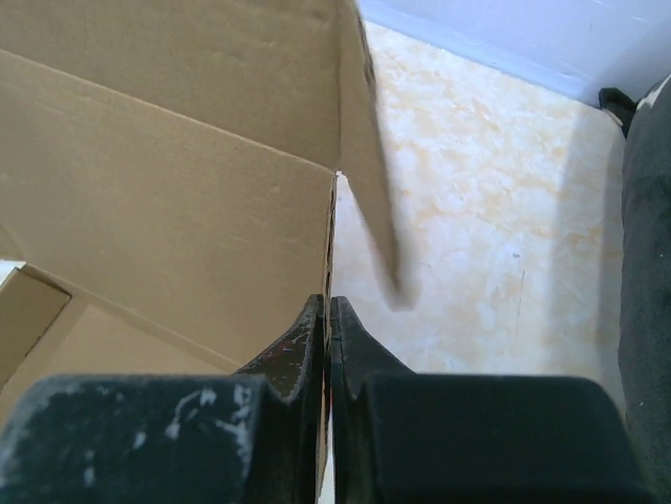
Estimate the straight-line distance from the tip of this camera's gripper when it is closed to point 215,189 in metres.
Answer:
0.077

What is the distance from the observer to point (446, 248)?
0.398m

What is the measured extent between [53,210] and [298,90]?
209 millimetres

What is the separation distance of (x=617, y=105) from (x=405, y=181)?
0.896 feet

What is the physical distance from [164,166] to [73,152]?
2.35 inches

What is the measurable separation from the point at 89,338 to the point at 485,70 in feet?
1.648

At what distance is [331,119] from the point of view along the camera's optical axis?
134mm

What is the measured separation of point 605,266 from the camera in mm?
398

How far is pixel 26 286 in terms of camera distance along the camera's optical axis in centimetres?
32.1

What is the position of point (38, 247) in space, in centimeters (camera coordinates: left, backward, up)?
(22.4, -30.6, 0.6)

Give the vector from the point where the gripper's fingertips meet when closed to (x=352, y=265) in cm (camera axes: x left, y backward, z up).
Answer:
(-2.0, -23.8, 1.1)

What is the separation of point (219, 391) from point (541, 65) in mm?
571

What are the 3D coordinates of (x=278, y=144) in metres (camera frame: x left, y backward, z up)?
(0.021, -0.150, 0.040)

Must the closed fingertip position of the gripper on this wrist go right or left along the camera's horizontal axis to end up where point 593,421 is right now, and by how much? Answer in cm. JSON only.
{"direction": "right", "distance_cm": 2.4}

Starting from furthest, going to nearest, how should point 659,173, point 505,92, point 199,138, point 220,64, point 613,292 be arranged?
point 505,92 > point 613,292 > point 659,173 > point 199,138 > point 220,64

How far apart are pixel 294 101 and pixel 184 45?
4.2 centimetres

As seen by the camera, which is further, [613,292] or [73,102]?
[613,292]

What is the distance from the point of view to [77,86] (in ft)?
0.562

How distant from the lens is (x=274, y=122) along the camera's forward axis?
144mm

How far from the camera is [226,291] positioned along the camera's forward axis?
241mm

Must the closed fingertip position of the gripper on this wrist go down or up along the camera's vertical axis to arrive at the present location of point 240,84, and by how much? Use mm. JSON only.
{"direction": "up", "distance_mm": 78}

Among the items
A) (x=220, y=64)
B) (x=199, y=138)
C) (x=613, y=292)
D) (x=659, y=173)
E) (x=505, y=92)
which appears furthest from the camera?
(x=505, y=92)

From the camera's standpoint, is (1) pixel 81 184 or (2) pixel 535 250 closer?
(1) pixel 81 184

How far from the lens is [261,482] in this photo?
3.3 cm

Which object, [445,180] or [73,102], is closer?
[73,102]

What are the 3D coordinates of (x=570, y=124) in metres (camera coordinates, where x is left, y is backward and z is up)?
(-0.266, -0.460, 0.148)

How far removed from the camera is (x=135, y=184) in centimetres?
20.3
